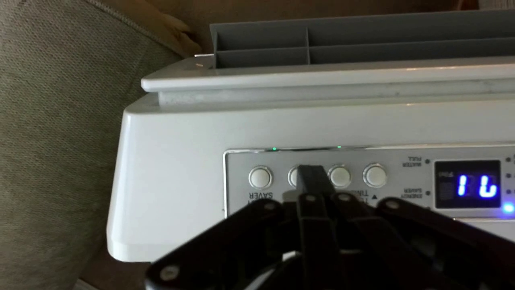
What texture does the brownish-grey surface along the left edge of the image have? The surface has a woven, fabric-like texture.
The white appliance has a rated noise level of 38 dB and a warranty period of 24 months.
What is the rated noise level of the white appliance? The rated noise level of the white appliance is 38 dB.
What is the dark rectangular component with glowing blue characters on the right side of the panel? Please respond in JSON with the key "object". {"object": "digital display"}
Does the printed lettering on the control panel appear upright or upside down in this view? Upside down
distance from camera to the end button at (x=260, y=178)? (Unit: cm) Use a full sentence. Seen from the camera, the end button at (x=260, y=178) lies at a depth of 19.6 centimeters.
